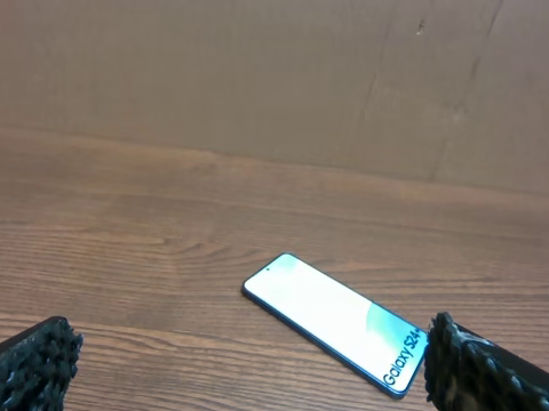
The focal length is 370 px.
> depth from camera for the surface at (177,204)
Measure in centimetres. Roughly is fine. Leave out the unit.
45
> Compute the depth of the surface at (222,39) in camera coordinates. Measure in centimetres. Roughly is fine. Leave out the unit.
53
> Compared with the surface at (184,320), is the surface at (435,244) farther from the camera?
Yes
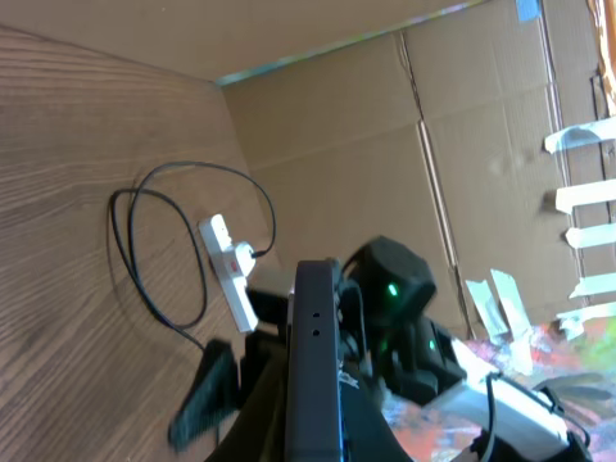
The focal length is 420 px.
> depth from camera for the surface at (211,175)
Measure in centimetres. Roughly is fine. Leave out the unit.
80
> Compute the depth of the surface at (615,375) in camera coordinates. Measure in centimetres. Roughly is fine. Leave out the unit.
111
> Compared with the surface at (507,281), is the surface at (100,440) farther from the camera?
No
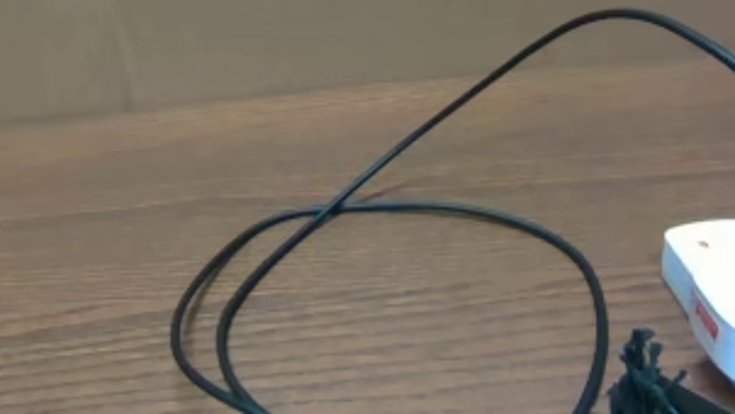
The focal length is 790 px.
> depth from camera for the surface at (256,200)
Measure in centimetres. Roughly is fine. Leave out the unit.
49
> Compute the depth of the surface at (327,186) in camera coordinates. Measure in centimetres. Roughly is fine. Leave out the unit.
50
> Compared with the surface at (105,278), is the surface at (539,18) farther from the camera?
Yes
